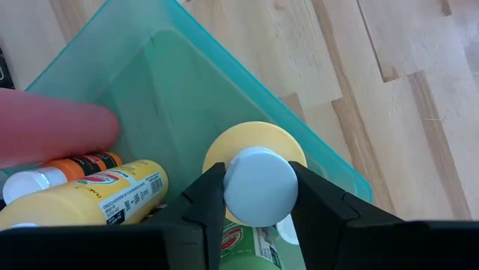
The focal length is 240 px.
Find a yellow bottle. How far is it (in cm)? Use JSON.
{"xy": [254, 150], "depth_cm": 9.3}
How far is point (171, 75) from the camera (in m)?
0.243
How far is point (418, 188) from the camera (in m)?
0.248
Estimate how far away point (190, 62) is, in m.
0.243
